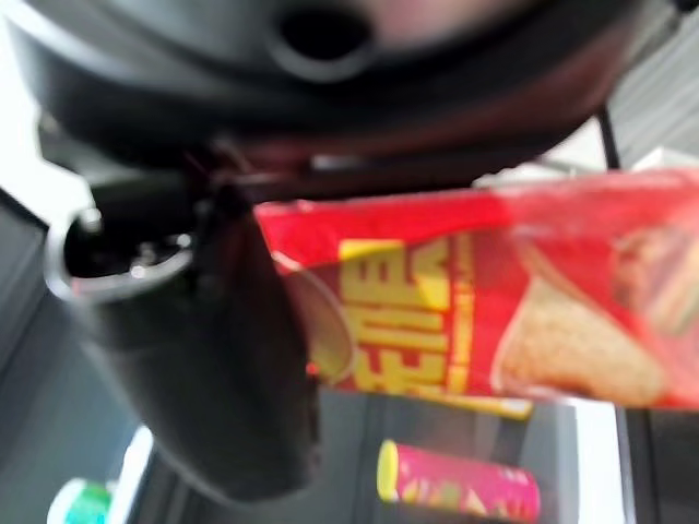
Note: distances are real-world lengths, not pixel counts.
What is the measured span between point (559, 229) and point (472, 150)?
0.120 feet

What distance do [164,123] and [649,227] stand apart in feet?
0.334

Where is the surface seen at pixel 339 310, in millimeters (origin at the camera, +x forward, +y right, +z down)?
(86, -2, 10)

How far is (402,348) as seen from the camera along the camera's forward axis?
3.69 inches

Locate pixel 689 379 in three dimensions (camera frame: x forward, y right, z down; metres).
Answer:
(0.080, 0.084, 0.026)

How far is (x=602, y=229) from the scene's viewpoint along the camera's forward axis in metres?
0.077

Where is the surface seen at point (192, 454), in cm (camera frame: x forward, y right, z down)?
(7.6, -3.6, 4.2)

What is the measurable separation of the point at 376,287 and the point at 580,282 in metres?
0.050

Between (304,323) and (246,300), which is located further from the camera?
(304,323)

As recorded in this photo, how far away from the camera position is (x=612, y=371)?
81 mm

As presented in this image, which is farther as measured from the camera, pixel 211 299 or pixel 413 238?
pixel 413 238

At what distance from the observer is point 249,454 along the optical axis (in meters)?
0.079

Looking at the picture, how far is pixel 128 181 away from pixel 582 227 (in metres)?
0.096

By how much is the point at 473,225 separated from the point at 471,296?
0.061ft

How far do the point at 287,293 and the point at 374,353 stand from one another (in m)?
0.030

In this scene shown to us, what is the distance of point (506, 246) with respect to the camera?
8.3cm

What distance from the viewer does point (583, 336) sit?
8.2 cm

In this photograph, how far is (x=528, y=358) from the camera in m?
0.084

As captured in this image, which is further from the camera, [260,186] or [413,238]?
[413,238]

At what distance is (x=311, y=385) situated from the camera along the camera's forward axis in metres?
0.091

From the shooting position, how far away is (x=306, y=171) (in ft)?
0.200
